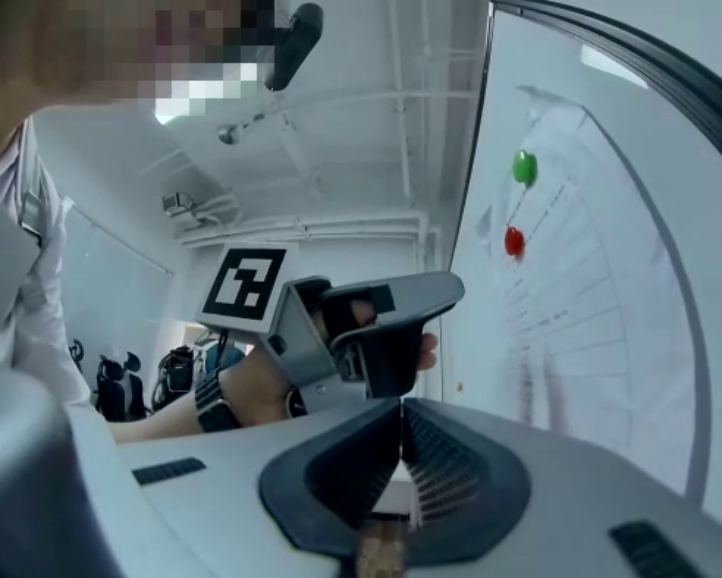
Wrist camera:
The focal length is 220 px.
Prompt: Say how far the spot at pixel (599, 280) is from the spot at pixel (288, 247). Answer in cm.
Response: 18.9 cm

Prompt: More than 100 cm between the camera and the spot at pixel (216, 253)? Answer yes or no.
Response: yes

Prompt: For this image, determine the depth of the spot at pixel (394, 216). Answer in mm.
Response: 2068 mm from the camera.

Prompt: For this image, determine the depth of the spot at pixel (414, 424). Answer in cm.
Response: The camera is 9.0 cm from the spot at pixel (414, 424).

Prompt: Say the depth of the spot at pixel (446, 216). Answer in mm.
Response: Close to 2390 mm.

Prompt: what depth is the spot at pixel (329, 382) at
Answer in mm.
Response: The spot at pixel (329, 382) sits about 133 mm away.

